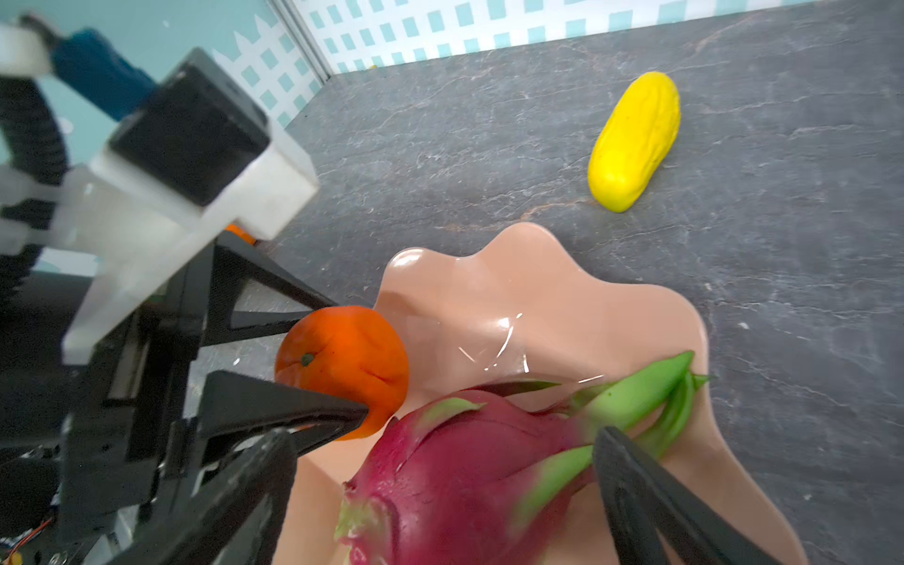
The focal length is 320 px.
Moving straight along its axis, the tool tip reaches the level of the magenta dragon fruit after 2.6 cm.
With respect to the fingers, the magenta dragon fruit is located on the right.
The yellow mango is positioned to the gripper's right.
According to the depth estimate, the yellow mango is 25.3 cm from the camera.
